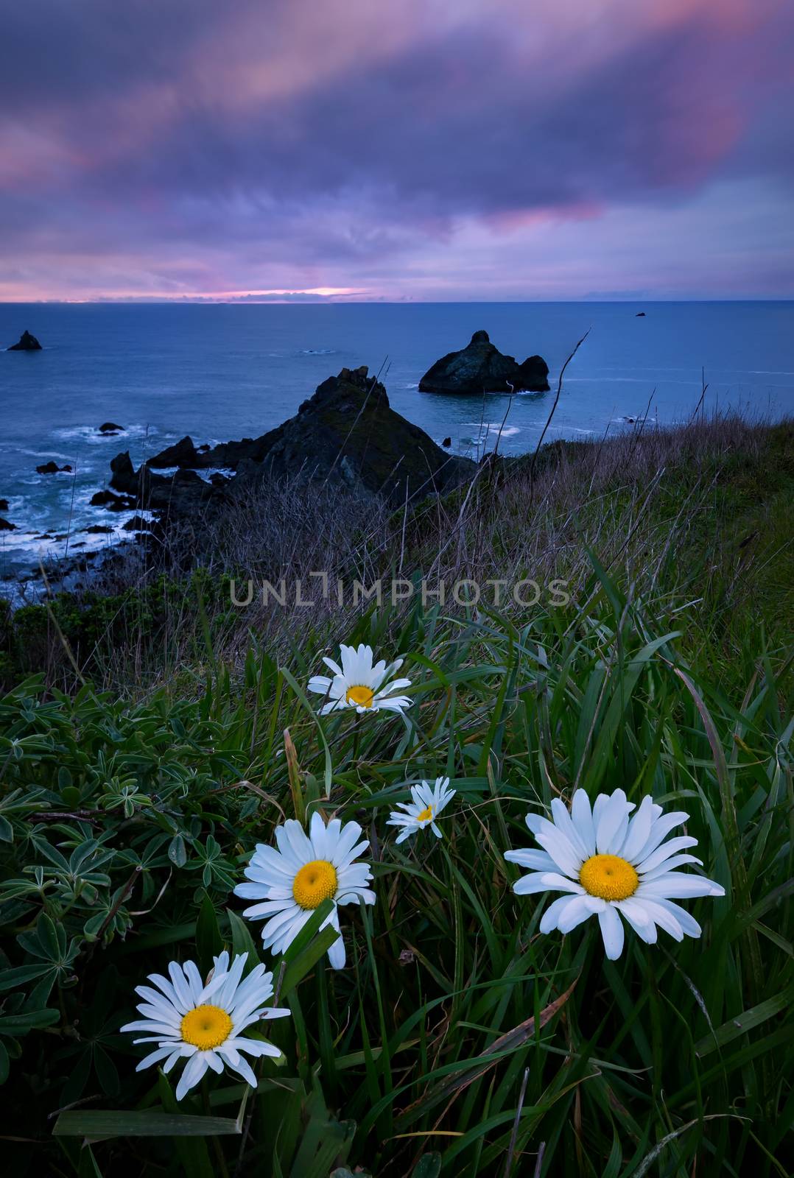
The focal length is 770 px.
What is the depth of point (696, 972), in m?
0.28
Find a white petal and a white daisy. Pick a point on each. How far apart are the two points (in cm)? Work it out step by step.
White petal: pixel (679, 887), depth ≈ 24.4 cm
White daisy: pixel (613, 869), depth ≈ 25.1 cm
Gap across the image ≈ 1.9 cm
Depth gap = 25.1 - 24.4 = 0.7 cm
Straight-line distance = √(gap across the image² + depth gap²) = √(1.9² + 0.7²) = 2.0 cm
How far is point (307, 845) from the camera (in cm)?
26.9
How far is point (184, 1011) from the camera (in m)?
0.24
